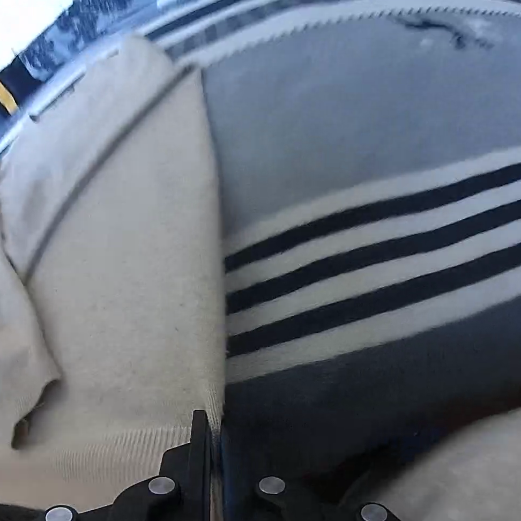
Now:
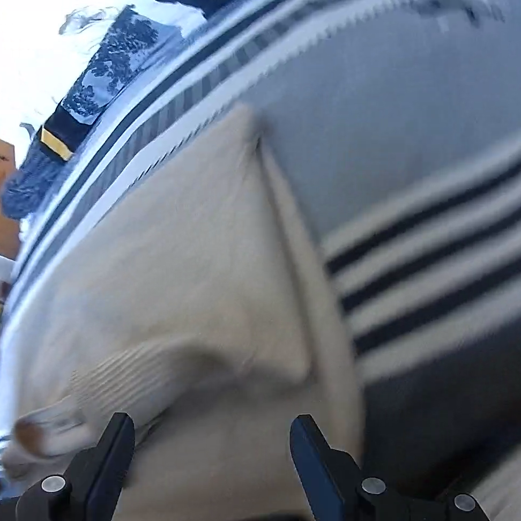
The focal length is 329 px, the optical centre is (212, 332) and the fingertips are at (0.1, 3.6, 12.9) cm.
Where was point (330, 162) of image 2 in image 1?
[272, 148]
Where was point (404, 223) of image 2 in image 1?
[336, 221]
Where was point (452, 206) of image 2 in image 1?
[391, 212]
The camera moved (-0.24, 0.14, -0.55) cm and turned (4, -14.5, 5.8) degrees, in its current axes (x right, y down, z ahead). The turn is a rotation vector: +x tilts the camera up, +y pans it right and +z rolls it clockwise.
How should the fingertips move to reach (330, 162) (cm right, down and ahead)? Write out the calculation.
Match in image 1: (272, 148)
Lens distortion: too large to triangulate
Estimated depth ≈ 17.1 cm
Right of the camera ≈ 7.2 cm
Down from the camera ≈ -10.3 cm
From the fingertips = (right, down, depth) - fingertips = (7.2, -10.3, 17.1) - (0.1, 3.6, 12.9) = (7.1, -13.9, 4.2) cm
Between the fingers? no
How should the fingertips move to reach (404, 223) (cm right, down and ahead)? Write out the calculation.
Match in image 1: (336, 221)
Lens distortion: too large to triangulate
Estimated depth ≈ 13.2 cm
Right of the camera ≈ 9.2 cm
Down from the camera ≈ -5.2 cm
From the fingertips = (right, down, depth) - fingertips = (9.2, -5.2, 13.2) - (0.1, 3.6, 12.9) = (9.1, -8.8, 0.3) cm
Between the fingers? no
